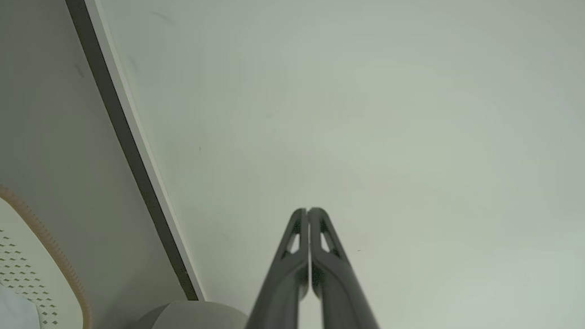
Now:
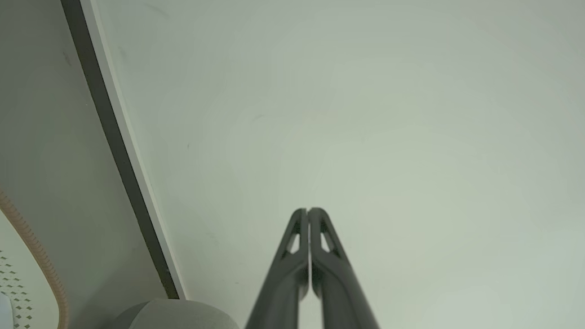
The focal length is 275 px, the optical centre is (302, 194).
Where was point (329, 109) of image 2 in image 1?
[338, 104]
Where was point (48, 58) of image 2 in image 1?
[61, 70]
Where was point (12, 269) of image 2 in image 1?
[37, 276]
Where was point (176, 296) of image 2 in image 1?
[195, 298]
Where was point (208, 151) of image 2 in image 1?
[220, 153]
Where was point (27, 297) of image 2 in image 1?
[52, 303]
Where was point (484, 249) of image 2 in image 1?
[505, 240]
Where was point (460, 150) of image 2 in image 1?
[475, 138]
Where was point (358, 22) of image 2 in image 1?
[364, 13]
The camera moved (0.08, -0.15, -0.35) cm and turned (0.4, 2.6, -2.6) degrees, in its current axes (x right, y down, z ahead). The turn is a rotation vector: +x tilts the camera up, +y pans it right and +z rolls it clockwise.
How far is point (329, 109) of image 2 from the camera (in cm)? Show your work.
Same point in image 1: (338, 104)
Lens distortion: small
With the camera's turn undone = (338, 104) rotated by (-0.4, -2.6, 2.6) degrees = (329, 108)
Parallax in y = 108 - 109 = -1 px, too small to triangulate
Depth by eye ≈ 59.5 cm
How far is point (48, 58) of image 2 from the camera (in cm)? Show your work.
Same point in image 1: (61, 70)
Lens distortion: too large to triangulate
Depth by eye ≈ 49.3 cm
